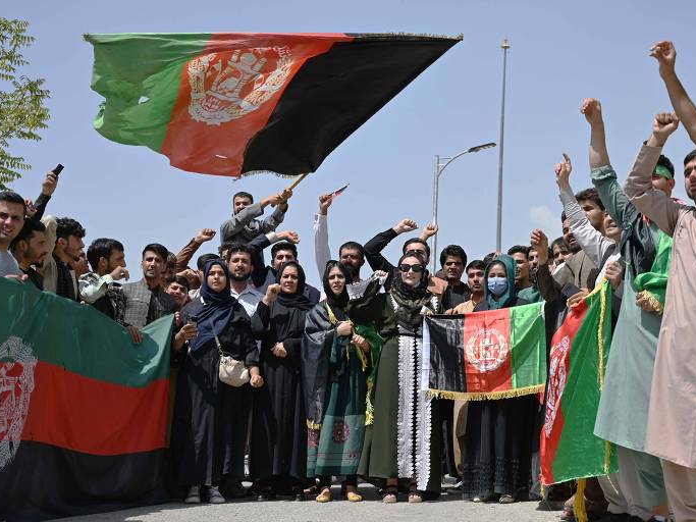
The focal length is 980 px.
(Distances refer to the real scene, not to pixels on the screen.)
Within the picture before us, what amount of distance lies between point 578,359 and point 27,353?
12.6 ft

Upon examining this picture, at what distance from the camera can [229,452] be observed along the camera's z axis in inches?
336

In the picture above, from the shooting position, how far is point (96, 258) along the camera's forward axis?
9176mm

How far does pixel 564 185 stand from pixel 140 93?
10.5 feet

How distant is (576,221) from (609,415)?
1.73 m

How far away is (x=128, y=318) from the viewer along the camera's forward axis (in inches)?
345

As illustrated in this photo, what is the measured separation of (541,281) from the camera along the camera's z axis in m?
7.97

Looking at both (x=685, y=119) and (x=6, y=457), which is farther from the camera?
(x=6, y=457)

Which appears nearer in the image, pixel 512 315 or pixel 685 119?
pixel 685 119

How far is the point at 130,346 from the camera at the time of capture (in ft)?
27.3

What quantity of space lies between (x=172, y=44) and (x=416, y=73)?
6.16 feet

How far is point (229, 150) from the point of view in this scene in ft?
24.8

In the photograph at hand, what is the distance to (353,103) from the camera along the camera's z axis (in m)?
7.85

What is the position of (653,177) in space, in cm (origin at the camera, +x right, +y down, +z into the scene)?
(192, -52, 621)

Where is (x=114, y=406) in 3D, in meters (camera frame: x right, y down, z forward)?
(-1.90, 1.18, 7.98)

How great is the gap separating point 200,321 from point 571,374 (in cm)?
349

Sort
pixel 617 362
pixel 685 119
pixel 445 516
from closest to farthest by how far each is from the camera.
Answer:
pixel 685 119 < pixel 617 362 < pixel 445 516

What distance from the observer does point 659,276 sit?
5774 millimetres

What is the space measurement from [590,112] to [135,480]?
4753 millimetres

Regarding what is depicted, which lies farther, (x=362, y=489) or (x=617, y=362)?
(x=362, y=489)

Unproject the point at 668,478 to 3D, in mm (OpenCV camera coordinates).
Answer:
(1633, 1107, 5021)

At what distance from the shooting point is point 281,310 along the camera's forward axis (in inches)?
356

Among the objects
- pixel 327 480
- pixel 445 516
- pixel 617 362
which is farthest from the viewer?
pixel 327 480
